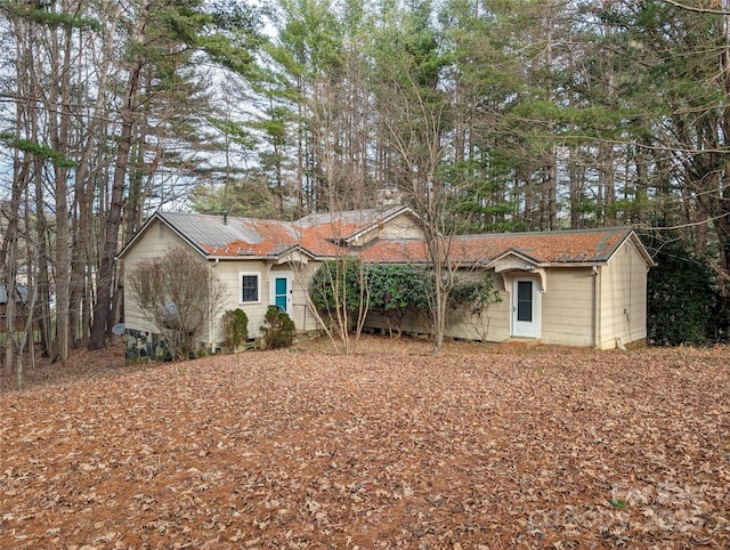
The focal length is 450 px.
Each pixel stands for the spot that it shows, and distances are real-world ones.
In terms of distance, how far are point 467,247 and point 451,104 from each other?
7.43 metres

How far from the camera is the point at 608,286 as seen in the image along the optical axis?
11.8 meters

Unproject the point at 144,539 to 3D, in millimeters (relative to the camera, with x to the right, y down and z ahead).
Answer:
(-1705, 2040, 3457)

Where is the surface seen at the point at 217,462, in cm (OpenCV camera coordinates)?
(-155, 197, 469)

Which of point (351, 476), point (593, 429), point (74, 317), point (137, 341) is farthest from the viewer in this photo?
point (74, 317)

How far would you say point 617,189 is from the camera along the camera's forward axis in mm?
17766

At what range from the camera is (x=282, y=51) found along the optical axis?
21391mm

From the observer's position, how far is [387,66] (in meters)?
16.8

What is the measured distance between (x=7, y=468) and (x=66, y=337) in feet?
40.7

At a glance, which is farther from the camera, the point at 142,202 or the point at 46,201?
the point at 142,202

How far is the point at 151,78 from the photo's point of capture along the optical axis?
15117 mm

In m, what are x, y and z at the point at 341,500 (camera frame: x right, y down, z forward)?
(-0.20, 1.94, 3.85)

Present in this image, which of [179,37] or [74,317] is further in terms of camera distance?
[74,317]

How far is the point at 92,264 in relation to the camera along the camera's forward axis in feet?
59.8

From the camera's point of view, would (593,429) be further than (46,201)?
No

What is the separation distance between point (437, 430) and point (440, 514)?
5.60 ft

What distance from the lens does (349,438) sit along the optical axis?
513 centimetres

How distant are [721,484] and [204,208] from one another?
25971 mm

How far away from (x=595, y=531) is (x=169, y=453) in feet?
13.8

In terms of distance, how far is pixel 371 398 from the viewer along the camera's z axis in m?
6.56

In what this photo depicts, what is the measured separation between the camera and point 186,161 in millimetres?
19172

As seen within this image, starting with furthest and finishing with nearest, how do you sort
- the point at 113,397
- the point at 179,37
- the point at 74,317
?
1. the point at 74,317
2. the point at 179,37
3. the point at 113,397

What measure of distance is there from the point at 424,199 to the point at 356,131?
5612 millimetres
